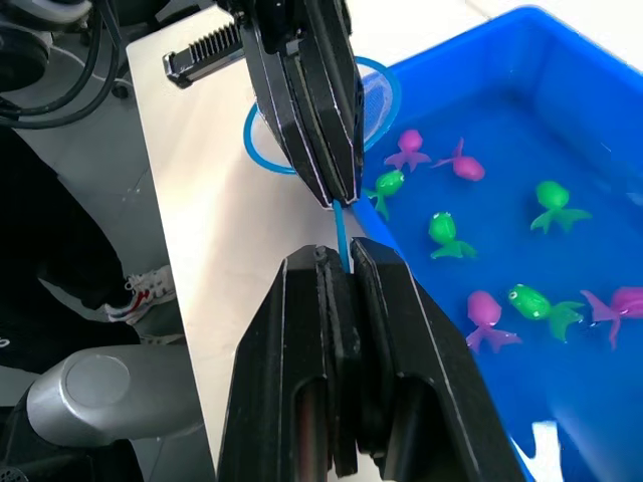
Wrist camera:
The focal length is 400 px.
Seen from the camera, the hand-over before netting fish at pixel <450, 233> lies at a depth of 26.5 centimeters.
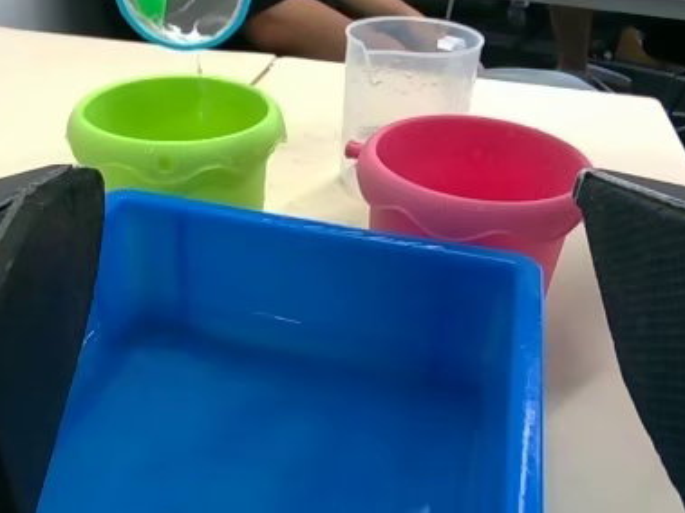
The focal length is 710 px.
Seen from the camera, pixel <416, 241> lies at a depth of 28.7 centimeters.
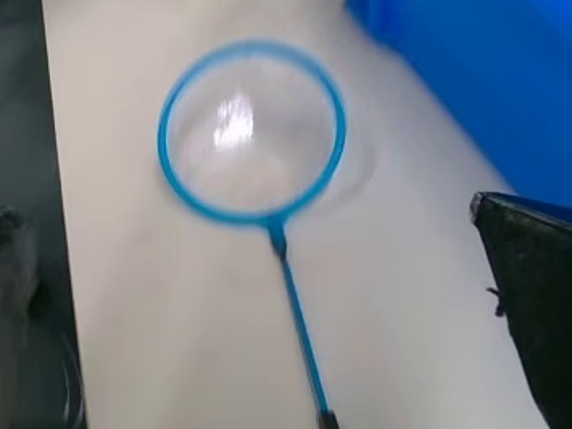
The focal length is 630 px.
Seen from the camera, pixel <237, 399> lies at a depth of 20.4 centimeters.
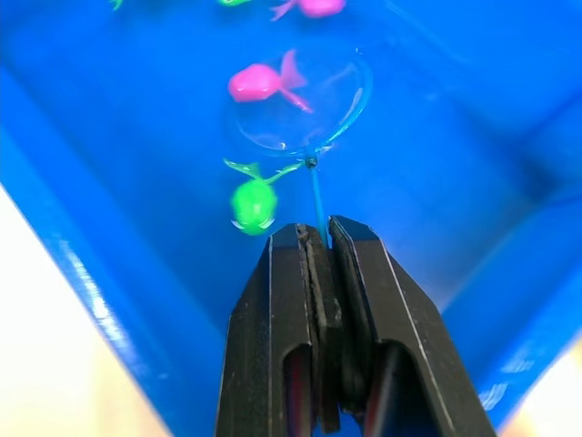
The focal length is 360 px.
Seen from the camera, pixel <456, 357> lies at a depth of 5.6 centimeters.
